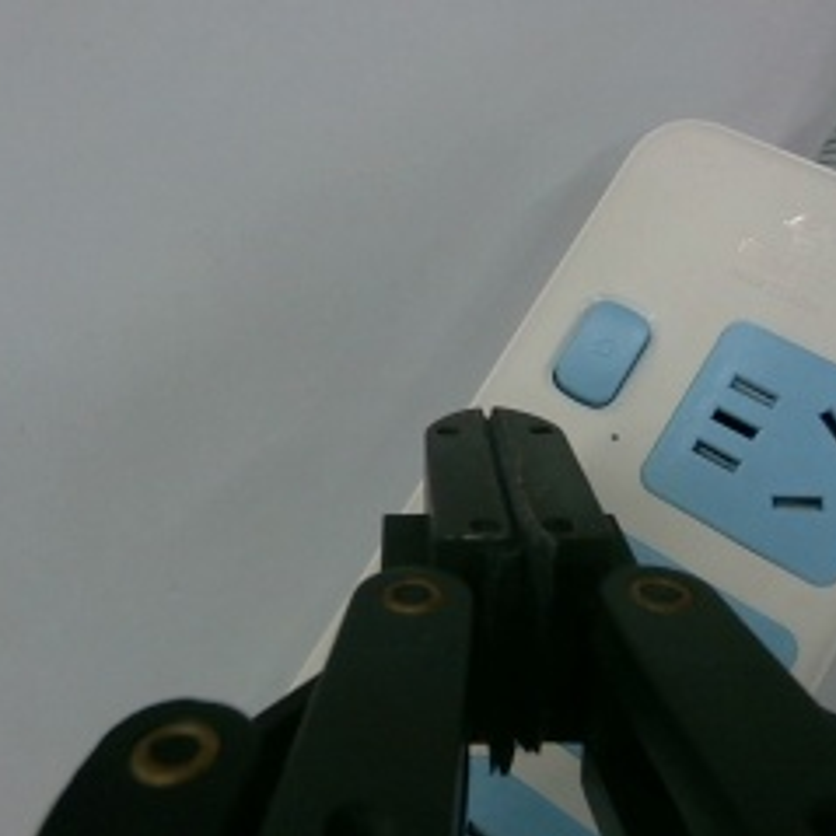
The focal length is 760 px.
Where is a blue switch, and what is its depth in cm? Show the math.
Position in the image: (599, 358)
Opposite edges: (577, 401), (625, 304)
Span in pixels = sqrt((625 - 577)**2 + (401 - 304)**2) = 108 px
Real span ~ 1.9 cm
Distance = focal length * real span / span in pixels = 760 * 1.9 / 108 = 13.4 cm
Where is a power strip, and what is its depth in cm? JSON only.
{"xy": [757, 341], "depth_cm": 13.0}
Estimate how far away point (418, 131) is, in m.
0.191
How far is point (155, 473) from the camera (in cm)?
18.1
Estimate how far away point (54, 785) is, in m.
0.166
